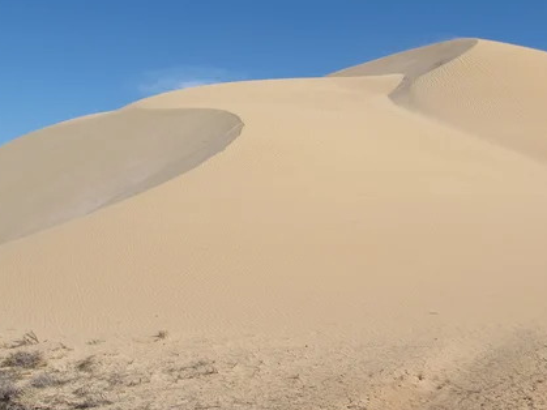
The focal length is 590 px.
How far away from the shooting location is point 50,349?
6380 mm

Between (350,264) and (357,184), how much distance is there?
13.8 ft

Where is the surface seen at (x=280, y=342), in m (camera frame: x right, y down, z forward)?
(0.08, 1.54, 6.57)

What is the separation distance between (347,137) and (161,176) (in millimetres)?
5384

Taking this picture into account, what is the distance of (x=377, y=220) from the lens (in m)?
11.4

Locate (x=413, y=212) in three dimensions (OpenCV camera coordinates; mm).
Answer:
(2886, 148, 11963)

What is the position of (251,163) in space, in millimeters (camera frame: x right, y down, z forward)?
(-522, -981, 14033)

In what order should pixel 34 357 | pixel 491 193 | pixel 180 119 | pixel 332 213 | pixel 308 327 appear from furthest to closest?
pixel 180 119 > pixel 491 193 > pixel 332 213 > pixel 308 327 > pixel 34 357

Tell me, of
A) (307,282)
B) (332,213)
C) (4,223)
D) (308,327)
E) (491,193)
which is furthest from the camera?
(4,223)

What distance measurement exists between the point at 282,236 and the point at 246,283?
6.37 feet

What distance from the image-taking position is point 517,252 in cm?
1005

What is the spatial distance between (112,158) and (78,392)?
15.4 m

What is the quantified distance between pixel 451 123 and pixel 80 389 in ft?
66.8

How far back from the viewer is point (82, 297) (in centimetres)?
839

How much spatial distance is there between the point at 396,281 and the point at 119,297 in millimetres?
4014

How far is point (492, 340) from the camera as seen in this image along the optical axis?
637 centimetres

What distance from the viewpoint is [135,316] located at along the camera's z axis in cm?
763

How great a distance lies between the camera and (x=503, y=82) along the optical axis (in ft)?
89.7

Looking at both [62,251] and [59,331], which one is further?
[62,251]

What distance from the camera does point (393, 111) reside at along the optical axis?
23100 millimetres

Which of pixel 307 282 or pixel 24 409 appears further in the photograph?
pixel 307 282

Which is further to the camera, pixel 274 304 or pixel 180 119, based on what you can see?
pixel 180 119

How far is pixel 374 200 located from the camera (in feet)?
40.9
